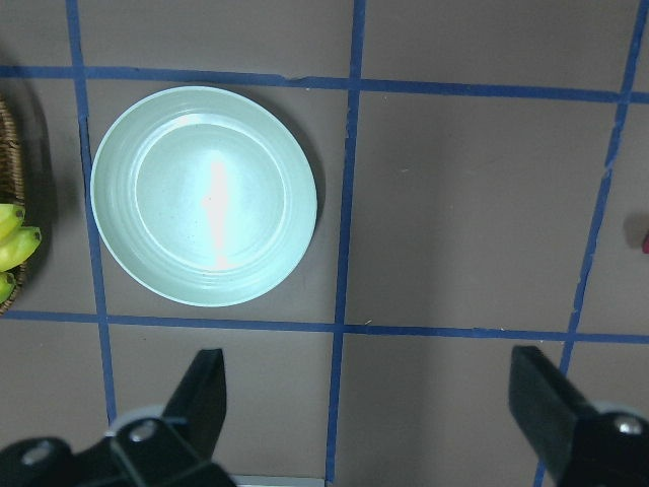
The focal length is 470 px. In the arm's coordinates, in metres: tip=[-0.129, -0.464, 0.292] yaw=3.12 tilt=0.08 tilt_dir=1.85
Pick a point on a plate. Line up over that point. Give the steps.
Plate: pixel (204, 188)
Where the gripper would land: (344, 195)
Offset right in the image ≈ -0.129 m
Offset up in the image ≈ 0.009 m
Image right, in the arm's axes = (cos(yaw), sin(yaw)) = (cos(3.12), sin(3.12)) = (-1.000, 0.022)
Image up, in the arm's axes = (-sin(yaw), cos(yaw)) = (-0.022, -1.000)
Move = offset right * image right + offset up * image up = -0.129 * (-1.000, 0.022) + 0.009 * (-0.022, -1.000) = (0.129, -0.012) m
Goal = tip + move = (-0.129, -0.464) + (0.129, -0.012) = (0.000, -0.476) m
Length of the move = sqrt(0.129^2 + (-0.012)^2) = 0.130 m
Lined up to begin with (within 0.02 m)? 0.130 >= 0.02, so no
